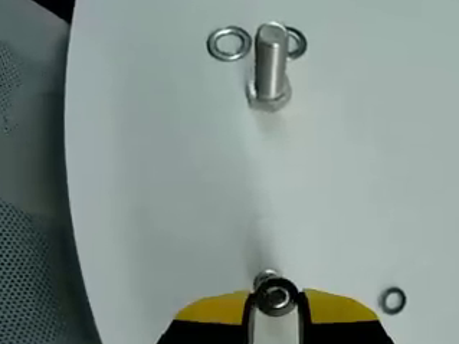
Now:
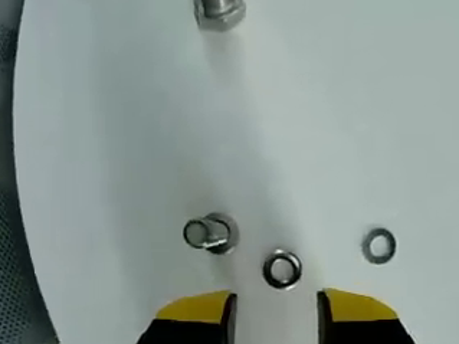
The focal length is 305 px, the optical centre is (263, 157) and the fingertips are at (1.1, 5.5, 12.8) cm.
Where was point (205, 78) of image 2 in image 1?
[256, 156]
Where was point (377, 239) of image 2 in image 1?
[391, 296]
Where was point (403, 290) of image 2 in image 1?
[409, 331]
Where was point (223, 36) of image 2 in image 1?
[272, 117]
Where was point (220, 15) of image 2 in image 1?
[271, 100]
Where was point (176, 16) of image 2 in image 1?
[226, 91]
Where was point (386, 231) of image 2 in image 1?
[398, 289]
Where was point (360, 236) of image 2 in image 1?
[377, 294]
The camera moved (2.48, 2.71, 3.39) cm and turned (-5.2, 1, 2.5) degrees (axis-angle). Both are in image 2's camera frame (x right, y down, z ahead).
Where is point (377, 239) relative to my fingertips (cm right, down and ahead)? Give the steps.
Same point in image 1: (391, 296)
Lens distortion: too large to triangulate
Depth by eye ≈ 15.1 cm
Right of the camera ≈ 6.1 cm
Down from the camera ≈ 4.4 cm
Offset = (right, down, depth) − fingertips = (6.1, 4.4, 15.1) − (1.1, 5.5, 12.8) = (5.0, -1.1, 2.3) cm
Between the fingers? no
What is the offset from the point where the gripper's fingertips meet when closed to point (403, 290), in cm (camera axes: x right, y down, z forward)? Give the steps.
Same point in image 1: (409, 331)
Lens distortion: too large to triangulate
Depth by eye ≈ 14.4 cm
Right of the camera ≈ 7.7 cm
Down from the camera ≈ 7.3 cm
Offset = (right, down, depth) − fingertips = (7.7, 7.3, 14.4) − (1.1, 5.5, 12.8) = (6.6, 1.8, 1.6) cm
Between the fingers? no
